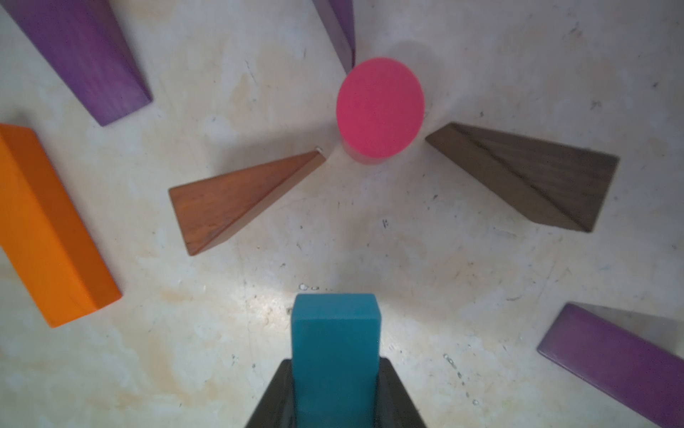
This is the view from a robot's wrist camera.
(1) How far into the scene is the table at <369, 259>, counting from the camera? Answer in inches. Round it. Leave out the unit.
Solution: 5
(2) How far is the teal bar at <335, 330> from where the picture was taken? Answer in inches. Round it. Leave out the unit.
Solution: 3
(3) The purple wedge at <342, 26> is how far from the camera? Answer in inches. Round it. Leave out the unit.
Solution: 4
(4) Would you say the dark brown wedge at <529, 177> lies more than 5 in from where the camera is?
Solution: no
(5) What distance is the surface at <398, 225> from the camera at? Answer in inches. Round it. Leave out the unit.
Solution: 5
(6) How far is the dark brown wedge at <529, 177> from the table at <369, 259>? Answer in inches. Round it. Leave out the unit.
Solution: 3
(7) If I'm looking through this camera, how far away is the light brown wedge at <237, 200>? Answer in inches. Round it. Leave out the unit.
Solution: 4
(8) Depth reading at the surface at <509, 30>? Answer in inches. Round it. Leave out the unit.
Solution: 4
